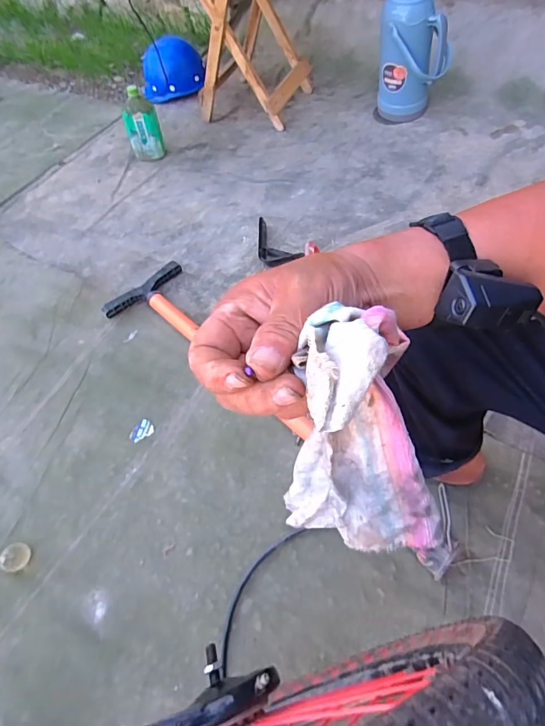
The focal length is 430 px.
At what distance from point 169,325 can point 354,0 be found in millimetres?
1607

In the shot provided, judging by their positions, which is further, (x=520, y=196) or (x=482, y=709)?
(x=520, y=196)

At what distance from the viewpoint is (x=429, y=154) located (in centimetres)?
117.7

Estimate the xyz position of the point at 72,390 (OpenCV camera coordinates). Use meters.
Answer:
(-0.403, 0.042, 0.957)

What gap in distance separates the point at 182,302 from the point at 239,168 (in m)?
0.509

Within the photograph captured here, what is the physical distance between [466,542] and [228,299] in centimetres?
65.5

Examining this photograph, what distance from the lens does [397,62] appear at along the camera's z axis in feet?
3.566

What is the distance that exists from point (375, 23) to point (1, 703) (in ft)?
6.842

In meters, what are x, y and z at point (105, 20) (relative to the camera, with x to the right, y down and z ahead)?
(-0.781, -1.633, 1.917)

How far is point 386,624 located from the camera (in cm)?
67.3

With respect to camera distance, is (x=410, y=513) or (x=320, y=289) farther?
(x=410, y=513)

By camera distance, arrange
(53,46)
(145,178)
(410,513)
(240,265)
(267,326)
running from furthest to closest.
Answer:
(53,46), (145,178), (240,265), (410,513), (267,326)

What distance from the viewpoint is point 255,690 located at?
376mm

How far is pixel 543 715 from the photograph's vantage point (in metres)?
0.251

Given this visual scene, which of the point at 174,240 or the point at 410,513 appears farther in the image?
the point at 174,240

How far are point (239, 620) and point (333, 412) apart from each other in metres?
0.603

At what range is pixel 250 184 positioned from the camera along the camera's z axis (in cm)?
120.4

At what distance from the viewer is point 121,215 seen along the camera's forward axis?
1.220m

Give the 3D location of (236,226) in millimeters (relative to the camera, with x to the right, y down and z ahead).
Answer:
(-87, -368, 1098)

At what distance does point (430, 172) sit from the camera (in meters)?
1.122

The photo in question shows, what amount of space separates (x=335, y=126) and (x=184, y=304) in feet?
2.790

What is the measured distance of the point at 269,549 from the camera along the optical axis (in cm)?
72.9

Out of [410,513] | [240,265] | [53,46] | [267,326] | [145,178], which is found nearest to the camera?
[267,326]
